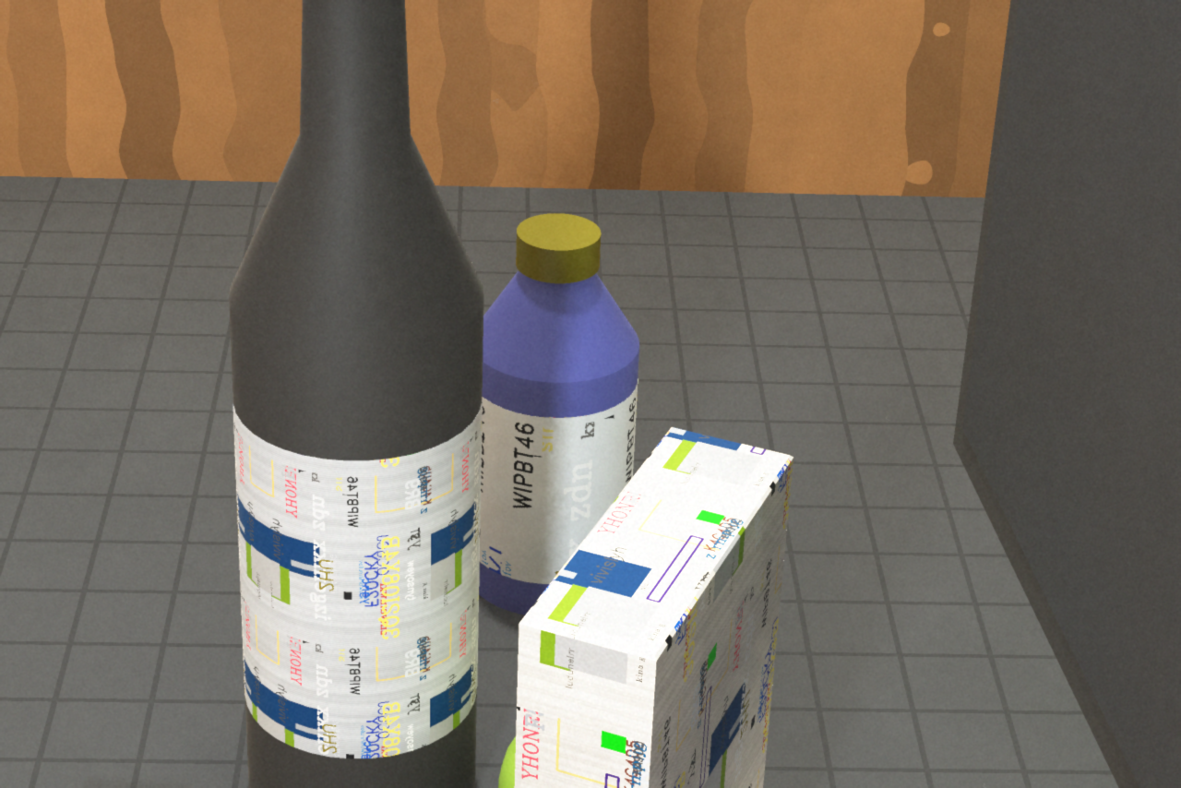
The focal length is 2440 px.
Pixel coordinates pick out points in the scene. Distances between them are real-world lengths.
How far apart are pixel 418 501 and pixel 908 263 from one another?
504mm

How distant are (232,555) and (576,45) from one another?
14.74 inches

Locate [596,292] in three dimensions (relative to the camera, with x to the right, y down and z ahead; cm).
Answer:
(0.2, -3.6, 86.9)

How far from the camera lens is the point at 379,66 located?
68.1cm

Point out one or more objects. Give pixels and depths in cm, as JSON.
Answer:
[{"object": "bottle", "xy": [552, 410], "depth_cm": 86.6}]

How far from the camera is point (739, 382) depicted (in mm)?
1071

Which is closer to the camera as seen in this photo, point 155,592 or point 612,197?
point 155,592

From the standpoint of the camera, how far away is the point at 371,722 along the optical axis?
76.3cm

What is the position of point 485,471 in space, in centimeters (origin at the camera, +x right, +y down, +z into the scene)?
(-3.8, 2.9, 89.1)

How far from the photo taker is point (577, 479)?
882mm

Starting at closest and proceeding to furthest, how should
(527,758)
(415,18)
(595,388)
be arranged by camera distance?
1. (527,758)
2. (595,388)
3. (415,18)

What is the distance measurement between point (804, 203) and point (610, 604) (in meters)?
0.675

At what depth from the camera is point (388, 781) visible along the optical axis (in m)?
0.776

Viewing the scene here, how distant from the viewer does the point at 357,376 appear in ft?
2.300

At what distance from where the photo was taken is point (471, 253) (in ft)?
3.841

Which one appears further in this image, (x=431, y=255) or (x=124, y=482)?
(x=124, y=482)

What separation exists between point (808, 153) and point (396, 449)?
560mm

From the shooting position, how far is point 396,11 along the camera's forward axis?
0.678 m
